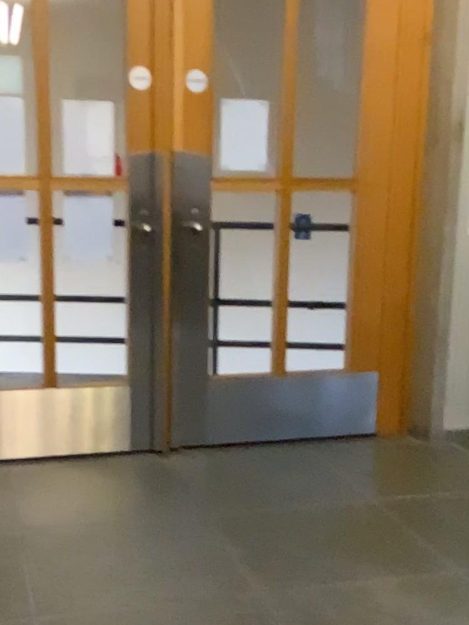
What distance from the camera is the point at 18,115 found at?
4.09m

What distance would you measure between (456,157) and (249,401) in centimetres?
143

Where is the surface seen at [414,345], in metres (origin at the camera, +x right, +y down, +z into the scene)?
(0.84, 0.15, 4.65)

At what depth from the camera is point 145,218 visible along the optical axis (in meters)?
4.28

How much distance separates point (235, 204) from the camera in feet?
14.5

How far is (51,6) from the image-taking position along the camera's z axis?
404 centimetres

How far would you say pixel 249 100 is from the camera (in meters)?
4.36

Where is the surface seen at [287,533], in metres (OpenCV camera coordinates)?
(0.19, 0.80, 3.56)

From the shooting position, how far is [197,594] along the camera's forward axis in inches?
120

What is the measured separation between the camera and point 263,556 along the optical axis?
11.0 feet

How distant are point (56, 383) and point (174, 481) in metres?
0.70

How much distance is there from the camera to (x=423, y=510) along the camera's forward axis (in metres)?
3.81

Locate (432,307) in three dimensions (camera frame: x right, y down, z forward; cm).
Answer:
(90, -2, 454)

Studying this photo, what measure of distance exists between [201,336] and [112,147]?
907 mm

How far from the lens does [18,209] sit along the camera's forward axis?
416 cm
